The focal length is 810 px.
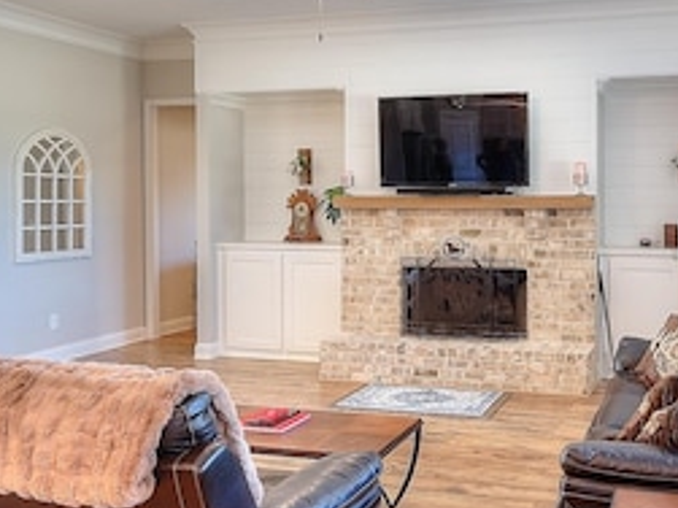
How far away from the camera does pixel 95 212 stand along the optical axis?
757 cm

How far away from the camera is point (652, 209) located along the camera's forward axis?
20.2 ft

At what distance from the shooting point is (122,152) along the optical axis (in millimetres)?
7802

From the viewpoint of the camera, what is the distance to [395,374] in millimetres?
6279

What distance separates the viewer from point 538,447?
4.55 m

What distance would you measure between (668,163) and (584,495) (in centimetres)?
428

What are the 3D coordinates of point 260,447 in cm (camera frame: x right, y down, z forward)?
(-29, 76, 336)

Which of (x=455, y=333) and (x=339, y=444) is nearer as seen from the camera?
(x=339, y=444)

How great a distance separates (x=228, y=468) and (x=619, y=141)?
514 cm

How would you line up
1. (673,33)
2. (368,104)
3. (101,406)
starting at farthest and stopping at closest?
(368,104)
(673,33)
(101,406)

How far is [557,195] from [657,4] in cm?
157

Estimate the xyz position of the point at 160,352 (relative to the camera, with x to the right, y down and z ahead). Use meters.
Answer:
(-1.53, 0.86, 7.63)

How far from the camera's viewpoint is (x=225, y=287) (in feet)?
24.2

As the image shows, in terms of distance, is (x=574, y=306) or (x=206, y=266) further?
(x=206, y=266)

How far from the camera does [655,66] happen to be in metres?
5.60

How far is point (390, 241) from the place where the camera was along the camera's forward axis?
253 inches

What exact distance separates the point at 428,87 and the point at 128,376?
4.74 metres

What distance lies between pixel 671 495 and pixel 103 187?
6329mm

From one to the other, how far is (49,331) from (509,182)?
398 centimetres

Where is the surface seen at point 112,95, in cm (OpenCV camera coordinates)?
(-199, -144, 767)

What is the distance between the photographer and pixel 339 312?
22.8 ft

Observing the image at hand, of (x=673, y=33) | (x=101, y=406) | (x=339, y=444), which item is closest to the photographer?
(x=101, y=406)

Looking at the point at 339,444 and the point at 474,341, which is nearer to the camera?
the point at 339,444
